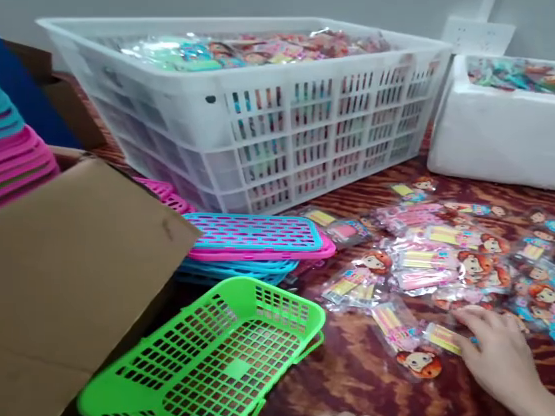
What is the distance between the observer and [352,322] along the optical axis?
1.306 ft

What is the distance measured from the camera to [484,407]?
0.891 ft

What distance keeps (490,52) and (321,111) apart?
2.127ft

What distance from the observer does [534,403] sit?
0.656 feet

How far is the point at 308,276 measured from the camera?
478 mm

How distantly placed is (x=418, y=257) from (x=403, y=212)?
13.6cm

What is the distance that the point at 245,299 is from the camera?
40.2 centimetres

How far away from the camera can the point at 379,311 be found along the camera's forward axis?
15.91 inches

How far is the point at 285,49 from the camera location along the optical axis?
591mm

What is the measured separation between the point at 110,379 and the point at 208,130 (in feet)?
1.246

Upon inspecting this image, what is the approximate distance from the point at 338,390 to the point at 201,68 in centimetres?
58.7

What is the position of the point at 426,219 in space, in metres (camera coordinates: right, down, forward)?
(0.273, 0.024, 0.540)

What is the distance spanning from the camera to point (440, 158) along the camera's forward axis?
693 mm

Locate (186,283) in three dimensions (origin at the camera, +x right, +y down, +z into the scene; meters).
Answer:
(-0.135, 0.153, 0.501)

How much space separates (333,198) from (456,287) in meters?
0.361

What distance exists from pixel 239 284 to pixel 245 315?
7.8 centimetres

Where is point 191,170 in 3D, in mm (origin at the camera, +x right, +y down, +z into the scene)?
(-122, -69, 539)

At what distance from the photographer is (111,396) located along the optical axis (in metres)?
0.293
